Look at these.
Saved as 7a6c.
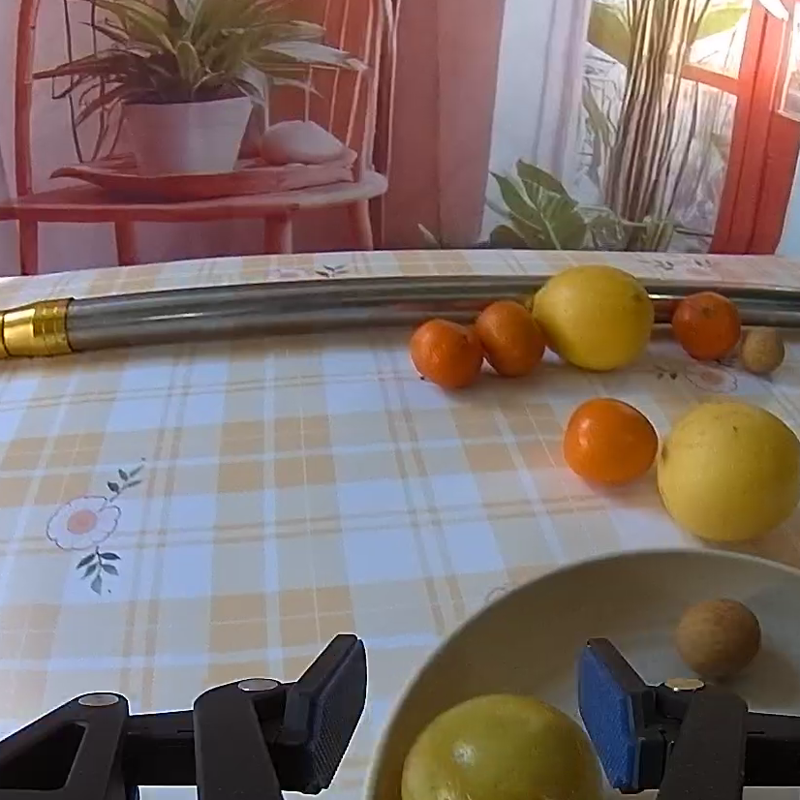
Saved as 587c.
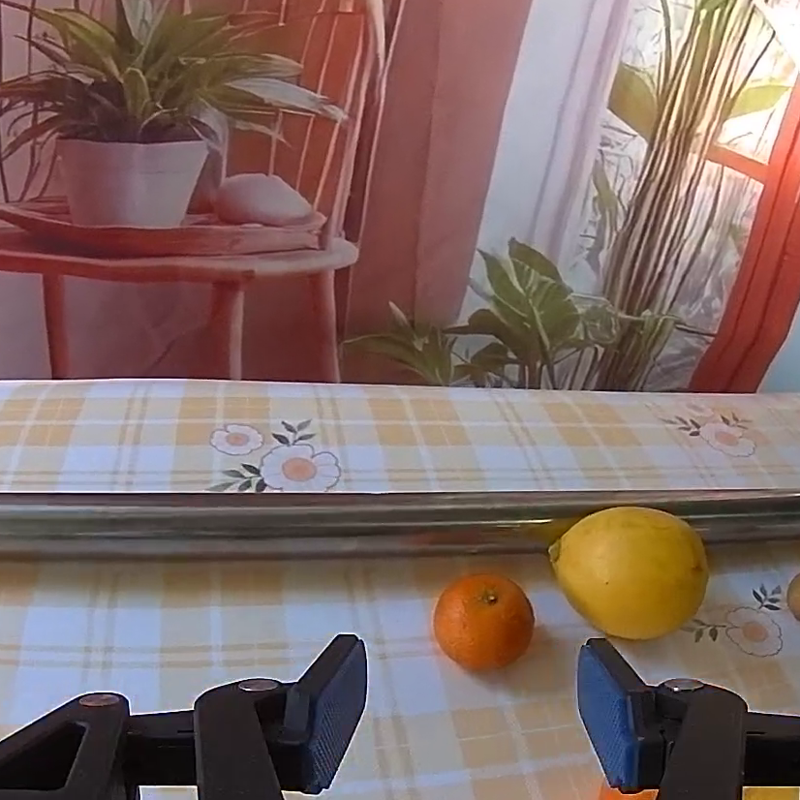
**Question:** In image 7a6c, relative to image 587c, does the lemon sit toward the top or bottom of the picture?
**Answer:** top

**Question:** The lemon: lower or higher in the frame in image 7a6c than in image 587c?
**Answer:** higher

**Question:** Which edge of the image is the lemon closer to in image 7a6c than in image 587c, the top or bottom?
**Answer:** top

